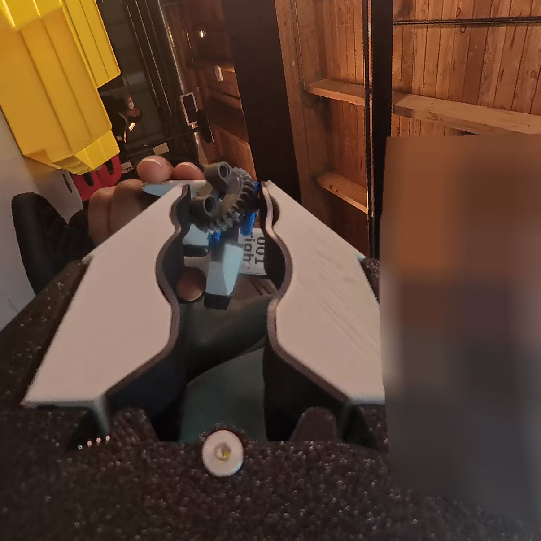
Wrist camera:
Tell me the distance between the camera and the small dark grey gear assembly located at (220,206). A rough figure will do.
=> Its depth is about 0.13 metres.
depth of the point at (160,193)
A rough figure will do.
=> It's 0.20 metres away.
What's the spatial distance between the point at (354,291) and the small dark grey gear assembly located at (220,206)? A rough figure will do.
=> Looks like 0.06 metres.
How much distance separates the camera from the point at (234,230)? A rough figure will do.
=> I'd say 0.15 metres.
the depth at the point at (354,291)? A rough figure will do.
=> I'd say 0.09 metres.
